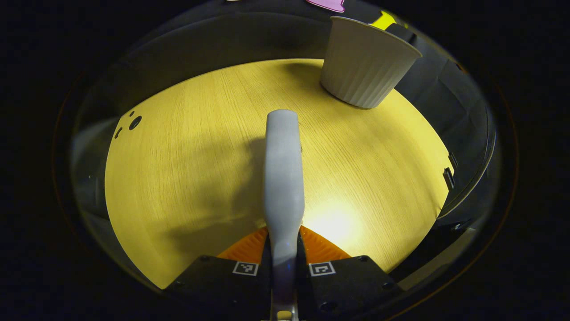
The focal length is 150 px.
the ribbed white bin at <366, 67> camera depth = 0.164 m.
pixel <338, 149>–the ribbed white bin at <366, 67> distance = 0.186 m.
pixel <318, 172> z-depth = 0.206 m.
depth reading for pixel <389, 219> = 0.183 m.
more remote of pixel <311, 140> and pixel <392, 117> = Pixel <392, 117>.
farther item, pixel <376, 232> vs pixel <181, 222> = Pixel <376, 232>.
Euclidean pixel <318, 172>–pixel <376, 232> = 0.158 m.
